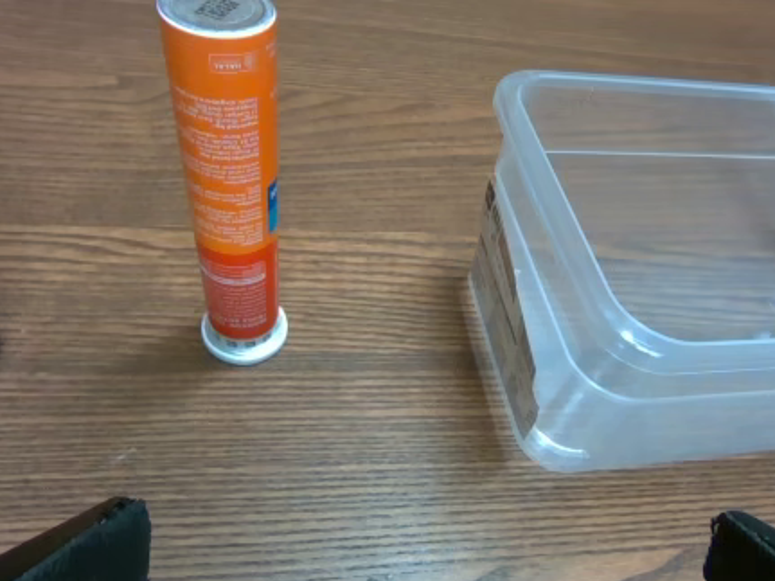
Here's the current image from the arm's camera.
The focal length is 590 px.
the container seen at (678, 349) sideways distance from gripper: 6.8 cm right
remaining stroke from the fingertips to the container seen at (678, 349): 6.7 cm
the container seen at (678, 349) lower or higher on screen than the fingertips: higher
